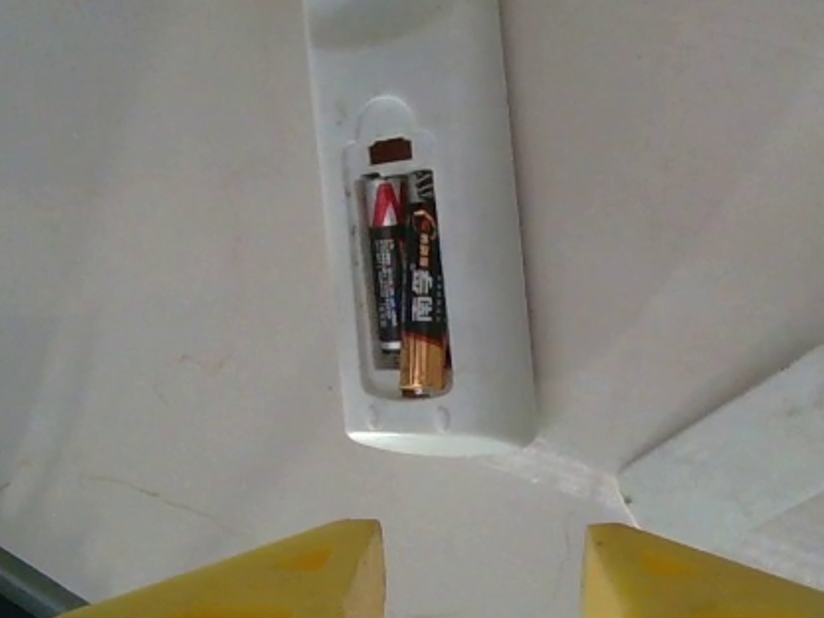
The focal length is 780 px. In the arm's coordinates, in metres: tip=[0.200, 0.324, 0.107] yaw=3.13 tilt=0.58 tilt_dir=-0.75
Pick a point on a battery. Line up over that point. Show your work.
Battery: at (422, 369)
Where the gripper would land: (661, 397)
Gap right in the image ≈ -0.051 m
Gap up in the image ≈ 0.005 m
Image right, in the arm's axes = (cos(yaw), sin(yaw)) = (cos(3.13), sin(3.13)) = (-1.000, 0.012)
Image up, in the arm's axes = (-sin(yaw), cos(yaw)) = (-0.012, -1.000)
Move = gap right × image right + gap up × image up = -0.051 × (-1.000, 0.012) + 0.005 × (-0.012, -1.000) = (0.051, -0.006) m
New position = tip + move = (0.200, 0.324) + (0.051, -0.006) = (0.251, 0.318) m
Distance to move = √(0.051² + (-0.006)²) = 0.051 m
Lined up already (within 0.02 m)? 0.051 ≥ 0.02, so no
